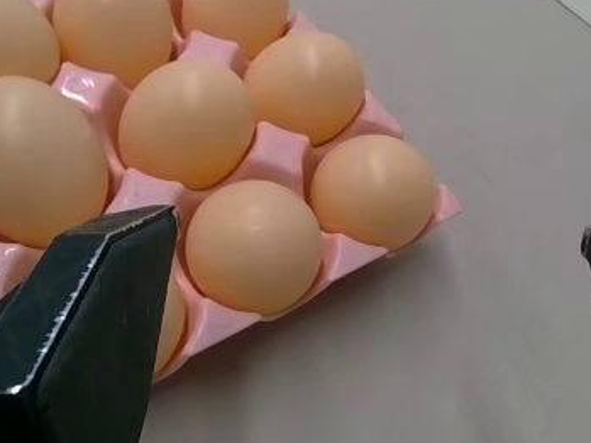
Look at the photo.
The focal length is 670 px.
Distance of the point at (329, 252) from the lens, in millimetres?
192mm.
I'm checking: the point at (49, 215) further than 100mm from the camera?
Yes.
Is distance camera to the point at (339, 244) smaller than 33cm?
Yes.
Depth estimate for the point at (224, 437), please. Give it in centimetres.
18.3cm.
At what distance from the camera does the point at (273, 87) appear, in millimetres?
221mm.
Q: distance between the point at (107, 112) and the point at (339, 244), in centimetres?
8.4cm.
